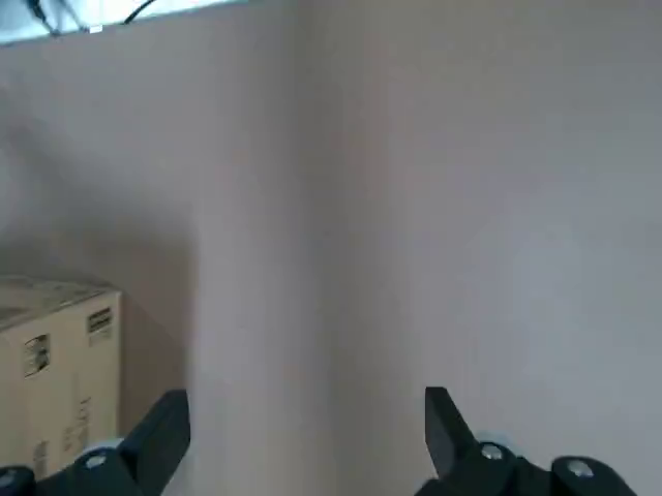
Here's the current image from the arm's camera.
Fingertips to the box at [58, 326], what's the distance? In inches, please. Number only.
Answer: 16.5
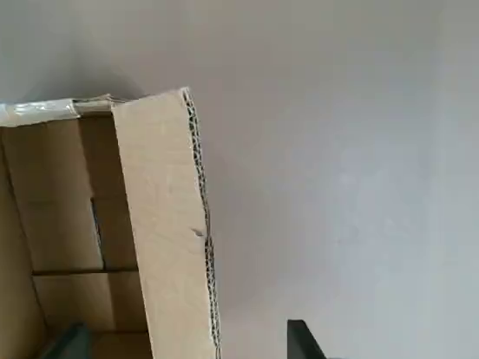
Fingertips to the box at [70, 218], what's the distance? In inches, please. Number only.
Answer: 15.3
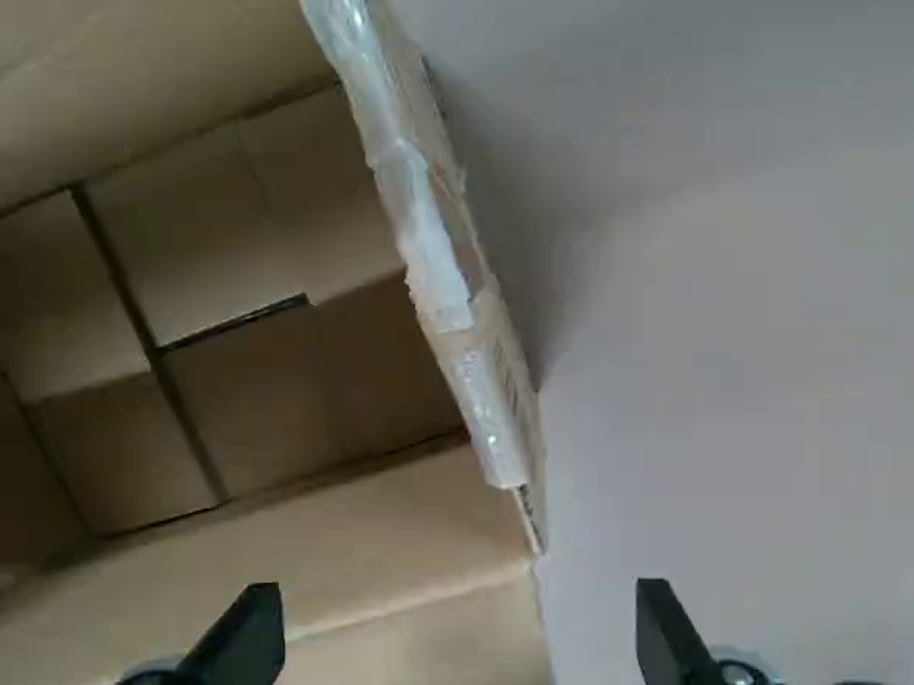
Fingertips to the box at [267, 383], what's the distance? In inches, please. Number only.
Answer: 11.1
